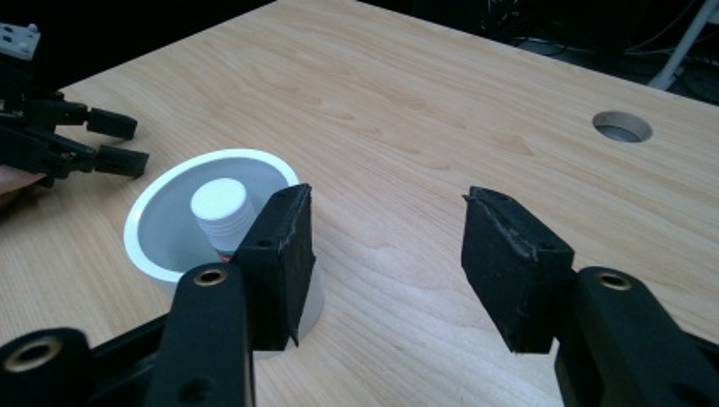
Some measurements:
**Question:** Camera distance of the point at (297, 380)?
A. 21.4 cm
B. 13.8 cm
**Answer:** A.

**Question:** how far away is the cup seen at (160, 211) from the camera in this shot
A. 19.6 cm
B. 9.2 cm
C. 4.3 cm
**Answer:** A.

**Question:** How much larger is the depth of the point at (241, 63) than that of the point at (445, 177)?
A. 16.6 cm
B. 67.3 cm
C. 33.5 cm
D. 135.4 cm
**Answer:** A.

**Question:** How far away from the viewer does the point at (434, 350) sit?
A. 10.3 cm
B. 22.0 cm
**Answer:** B.

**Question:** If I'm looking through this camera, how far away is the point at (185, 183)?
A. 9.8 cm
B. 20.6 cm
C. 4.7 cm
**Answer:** B.

